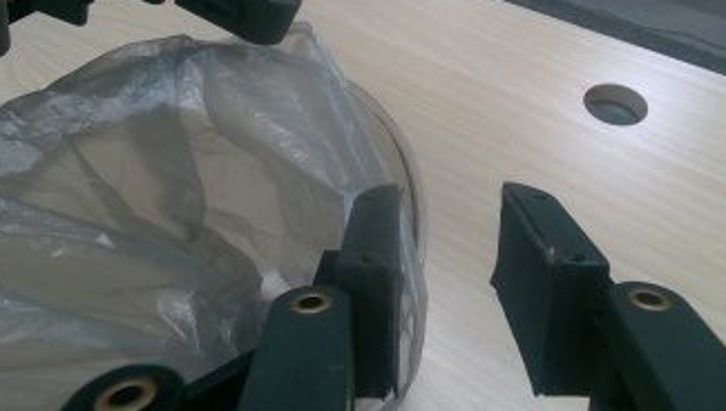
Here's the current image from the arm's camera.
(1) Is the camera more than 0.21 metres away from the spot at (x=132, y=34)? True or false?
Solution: True.
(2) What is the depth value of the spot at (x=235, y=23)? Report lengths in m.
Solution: Around 0.182 metres.
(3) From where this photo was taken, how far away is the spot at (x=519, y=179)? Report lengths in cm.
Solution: Around 34.0 centimetres.
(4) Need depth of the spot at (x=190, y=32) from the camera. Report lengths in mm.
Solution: Around 486 millimetres.
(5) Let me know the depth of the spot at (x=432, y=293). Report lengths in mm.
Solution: Around 296 millimetres.
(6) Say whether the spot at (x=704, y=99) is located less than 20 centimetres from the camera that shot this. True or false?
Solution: False.
